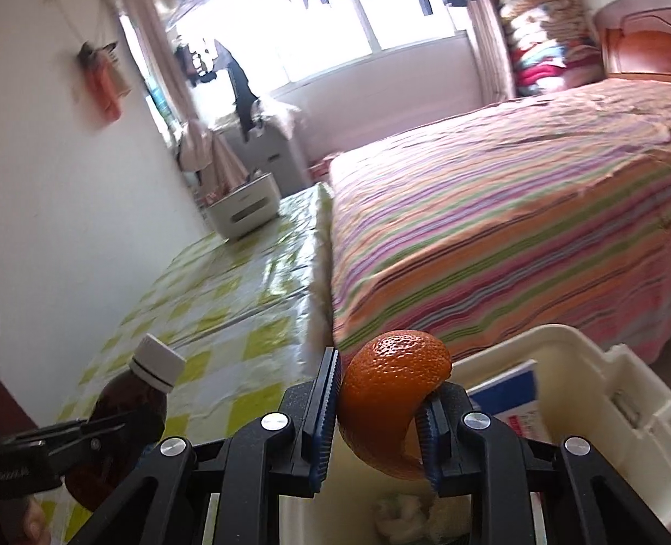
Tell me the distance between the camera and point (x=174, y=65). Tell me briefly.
1554mm, roughly.
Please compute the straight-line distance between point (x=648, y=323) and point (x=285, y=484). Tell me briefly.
roughly 620mm
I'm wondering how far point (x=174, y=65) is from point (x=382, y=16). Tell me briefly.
Approximately 1784mm.
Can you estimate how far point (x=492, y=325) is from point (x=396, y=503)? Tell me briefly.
Close to 234mm.
